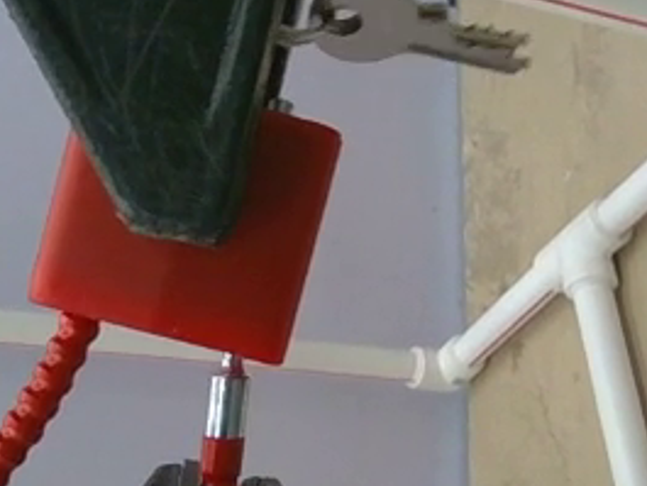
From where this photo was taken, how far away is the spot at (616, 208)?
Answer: 0.660 meters
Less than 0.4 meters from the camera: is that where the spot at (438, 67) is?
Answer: no
